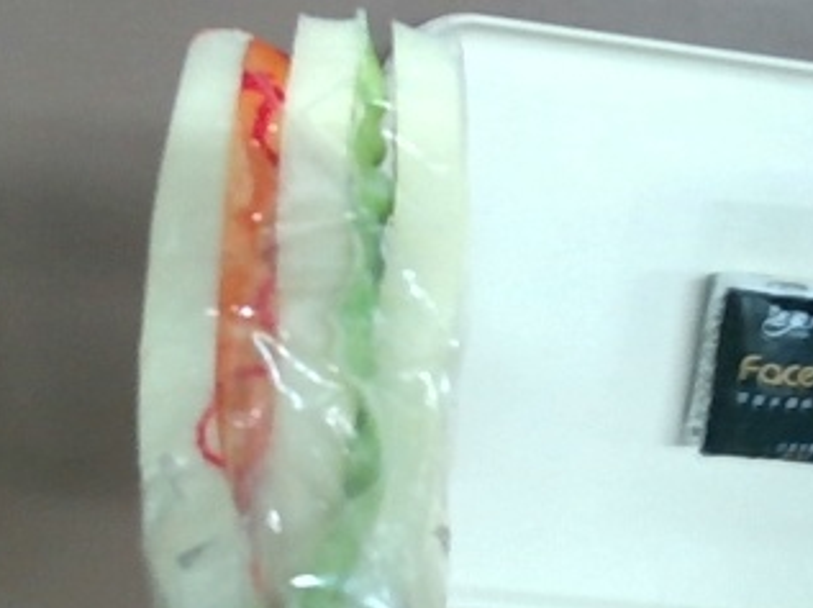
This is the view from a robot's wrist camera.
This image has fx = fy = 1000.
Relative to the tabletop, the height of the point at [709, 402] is 0.029 metres.
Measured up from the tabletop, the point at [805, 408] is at 0.035 metres.
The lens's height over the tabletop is 0.404 metres.
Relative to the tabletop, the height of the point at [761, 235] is 0.000 metres.
